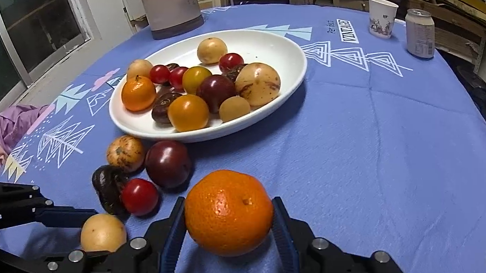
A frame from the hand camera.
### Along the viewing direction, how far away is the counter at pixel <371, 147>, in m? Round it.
Approximately 0.17m

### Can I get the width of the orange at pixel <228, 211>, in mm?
Approximately 45mm

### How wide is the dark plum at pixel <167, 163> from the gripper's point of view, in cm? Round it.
Approximately 4cm

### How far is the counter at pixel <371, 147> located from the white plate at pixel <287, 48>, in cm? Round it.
Approximately 18cm

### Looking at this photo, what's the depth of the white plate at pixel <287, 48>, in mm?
Approximately 266mm

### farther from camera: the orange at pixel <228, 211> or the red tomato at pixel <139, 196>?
The red tomato

